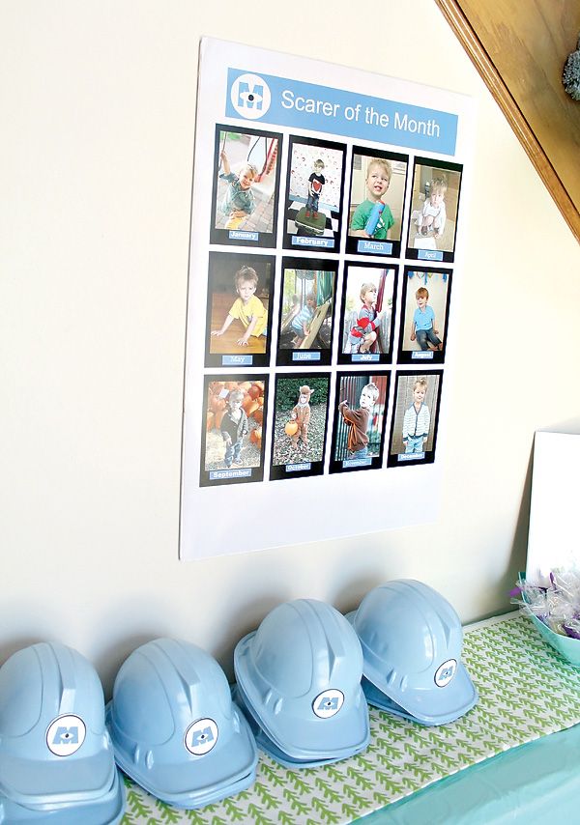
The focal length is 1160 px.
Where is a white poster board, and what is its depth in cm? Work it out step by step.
Location: (315, 301)
Opposite edges: (300, 541), (334, 66)
Apparent span = sqrt((334 - 300)**2 + (541 - 66)**2) = 476 px
Real span ~ 75.7 cm
Distance = focal length * real span / apparent span = 1160 * 75.7 / 476 = 184.5 cm
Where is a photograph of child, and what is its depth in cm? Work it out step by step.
Location: (246, 186)
Opposite edges: (244, 244), (246, 129)
Apparent span = sqrt((246 - 244)**2 + (244 - 129)**2) = 115 px
Real span ~ 17.3 cm
Distance = focal length * real span / apparent span = 1160 * 17.3 / 115 = 174.5 cm
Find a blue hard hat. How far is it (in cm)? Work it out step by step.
Location: (180, 725)
Opposite edges: (139, 648), (218, 799)
Apparent span = sqrt((218 - 139)**2 + (799 - 648)**2) = 170 px
Real span ~ 24.2 cm
Distance = focal length * real span / apparent span = 1160 * 24.2 / 170 = 165.1 cm
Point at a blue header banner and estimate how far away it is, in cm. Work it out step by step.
Location: (337, 113)
Opposite edges: (227, 90), (455, 136)
Apparent span = sqrt((455 - 227)**2 + (136 - 90)**2) = 233 px
Real span ~ 35.9 cm
Distance = focal length * real span / apparent span = 1160 * 35.9 / 233 = 178.7 cm
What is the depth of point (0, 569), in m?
1.667
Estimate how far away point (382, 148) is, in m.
1.841
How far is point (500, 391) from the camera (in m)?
2.103
